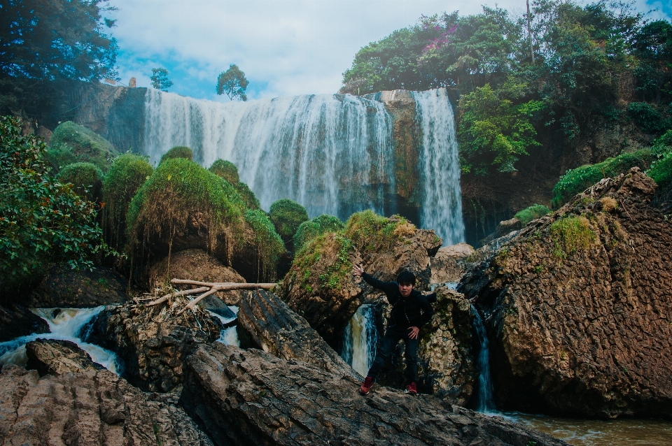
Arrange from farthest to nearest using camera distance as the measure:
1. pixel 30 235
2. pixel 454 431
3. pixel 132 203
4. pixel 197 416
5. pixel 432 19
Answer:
pixel 432 19 → pixel 132 203 → pixel 30 235 → pixel 197 416 → pixel 454 431

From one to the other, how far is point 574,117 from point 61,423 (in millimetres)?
23042

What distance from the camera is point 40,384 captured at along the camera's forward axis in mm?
4590

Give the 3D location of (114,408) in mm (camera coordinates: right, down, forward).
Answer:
(-2426, 2035, 4168)

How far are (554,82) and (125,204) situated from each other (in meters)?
20.8

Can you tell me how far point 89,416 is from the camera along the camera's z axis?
12.8 feet

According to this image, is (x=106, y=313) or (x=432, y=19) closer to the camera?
(x=106, y=313)

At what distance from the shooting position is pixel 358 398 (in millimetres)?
4047

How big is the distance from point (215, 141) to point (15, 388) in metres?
20.2

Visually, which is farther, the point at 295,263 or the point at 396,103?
the point at 396,103

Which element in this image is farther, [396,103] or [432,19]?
[432,19]

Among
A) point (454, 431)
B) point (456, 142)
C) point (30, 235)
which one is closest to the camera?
point (454, 431)

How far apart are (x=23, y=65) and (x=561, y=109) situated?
28683 millimetres

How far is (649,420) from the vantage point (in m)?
5.84

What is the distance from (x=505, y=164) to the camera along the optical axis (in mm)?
19609

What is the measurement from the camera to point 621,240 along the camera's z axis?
269 inches

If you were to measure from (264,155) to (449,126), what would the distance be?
35.7 ft

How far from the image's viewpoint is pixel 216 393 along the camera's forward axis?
430 centimetres

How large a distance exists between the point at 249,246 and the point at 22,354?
6.41 m

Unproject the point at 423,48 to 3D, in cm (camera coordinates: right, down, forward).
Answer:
(658, -1318, 2872)

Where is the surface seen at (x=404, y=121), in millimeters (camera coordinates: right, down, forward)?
(3987, -5909, 22234)

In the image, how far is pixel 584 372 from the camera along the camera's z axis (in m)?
5.82

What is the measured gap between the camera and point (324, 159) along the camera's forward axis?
21953 mm
